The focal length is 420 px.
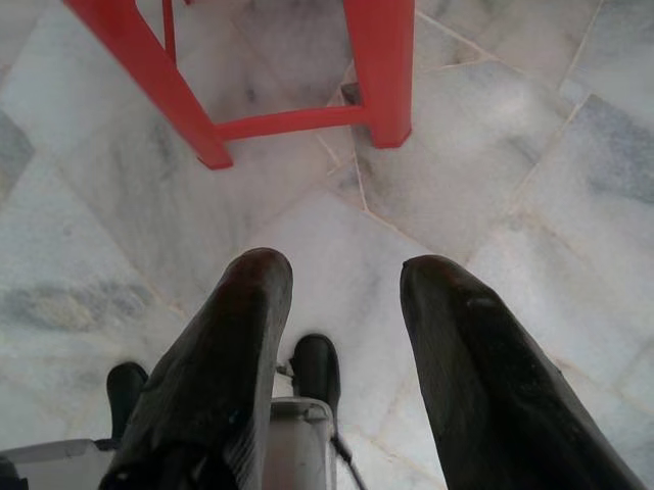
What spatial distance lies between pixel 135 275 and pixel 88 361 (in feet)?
0.544

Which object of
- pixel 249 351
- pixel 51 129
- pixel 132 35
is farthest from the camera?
pixel 51 129

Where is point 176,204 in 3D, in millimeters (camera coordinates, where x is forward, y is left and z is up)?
(686, 249, 62)

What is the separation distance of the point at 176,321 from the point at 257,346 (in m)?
0.662

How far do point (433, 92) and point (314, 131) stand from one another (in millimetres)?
201

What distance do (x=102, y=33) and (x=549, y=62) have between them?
2.054ft

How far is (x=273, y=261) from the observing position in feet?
0.295

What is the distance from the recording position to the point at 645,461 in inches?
23.75

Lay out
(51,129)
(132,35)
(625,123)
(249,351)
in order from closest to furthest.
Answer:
(249,351), (132,35), (625,123), (51,129)

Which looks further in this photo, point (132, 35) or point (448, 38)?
point (448, 38)

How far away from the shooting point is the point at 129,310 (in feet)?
2.240

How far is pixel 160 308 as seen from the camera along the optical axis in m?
0.677

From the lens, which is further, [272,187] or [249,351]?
[272,187]

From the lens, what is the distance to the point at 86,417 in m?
0.680

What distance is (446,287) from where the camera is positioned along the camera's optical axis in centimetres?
7.8

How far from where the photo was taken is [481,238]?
24.94 inches

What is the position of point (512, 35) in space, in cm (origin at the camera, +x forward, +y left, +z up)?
(64.7, -29.9, 33.0)

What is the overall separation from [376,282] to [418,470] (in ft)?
0.956

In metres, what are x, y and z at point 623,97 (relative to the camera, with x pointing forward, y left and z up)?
(0.627, -0.462, 0.224)

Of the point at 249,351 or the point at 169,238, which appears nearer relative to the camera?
the point at 249,351

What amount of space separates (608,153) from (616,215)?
3.81 inches

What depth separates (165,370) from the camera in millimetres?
61

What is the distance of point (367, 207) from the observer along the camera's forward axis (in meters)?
0.653
